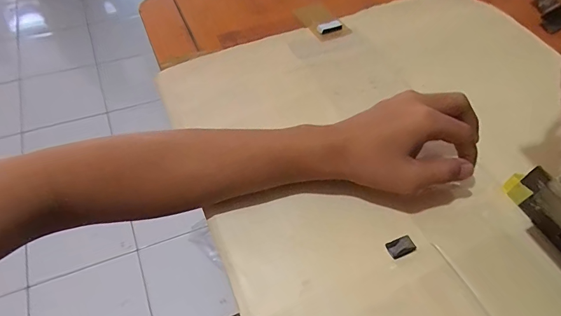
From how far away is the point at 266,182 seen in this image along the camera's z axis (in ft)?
1.030

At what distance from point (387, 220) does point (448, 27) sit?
32.9 centimetres

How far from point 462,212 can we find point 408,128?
98 millimetres

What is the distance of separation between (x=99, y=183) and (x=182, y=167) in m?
0.064

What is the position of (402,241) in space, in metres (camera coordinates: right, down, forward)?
(0.099, 0.068, 0.307)

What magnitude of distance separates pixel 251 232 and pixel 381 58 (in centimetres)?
28.1

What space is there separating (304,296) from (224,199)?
10.0cm

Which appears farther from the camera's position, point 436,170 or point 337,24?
point 337,24

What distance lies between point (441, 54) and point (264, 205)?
317 millimetres

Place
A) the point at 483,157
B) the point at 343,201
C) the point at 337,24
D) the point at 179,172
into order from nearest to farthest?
1. the point at 179,172
2. the point at 343,201
3. the point at 483,157
4. the point at 337,24

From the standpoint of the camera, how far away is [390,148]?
0.302m

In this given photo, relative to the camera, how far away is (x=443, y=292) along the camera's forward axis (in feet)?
0.957

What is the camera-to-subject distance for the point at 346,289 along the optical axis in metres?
0.285

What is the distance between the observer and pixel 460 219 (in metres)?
0.329

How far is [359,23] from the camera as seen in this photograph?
488 mm

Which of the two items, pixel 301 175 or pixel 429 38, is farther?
pixel 429 38

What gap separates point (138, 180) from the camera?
29.2 cm

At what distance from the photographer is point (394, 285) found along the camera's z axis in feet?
0.943

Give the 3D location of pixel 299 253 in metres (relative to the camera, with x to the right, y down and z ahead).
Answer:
(0.015, 0.077, 0.303)

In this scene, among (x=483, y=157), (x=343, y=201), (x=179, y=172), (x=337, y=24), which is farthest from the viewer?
(x=337, y=24)

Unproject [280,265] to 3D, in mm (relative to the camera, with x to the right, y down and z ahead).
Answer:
(0, 85, 296)

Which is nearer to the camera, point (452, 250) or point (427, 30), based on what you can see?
point (452, 250)

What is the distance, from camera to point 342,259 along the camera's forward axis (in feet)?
0.982
